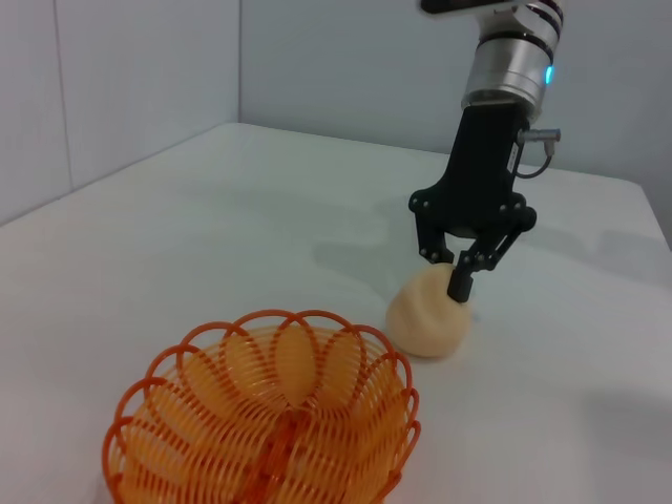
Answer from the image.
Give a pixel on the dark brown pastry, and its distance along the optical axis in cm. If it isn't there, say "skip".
skip
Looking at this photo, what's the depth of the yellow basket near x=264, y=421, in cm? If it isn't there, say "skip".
35
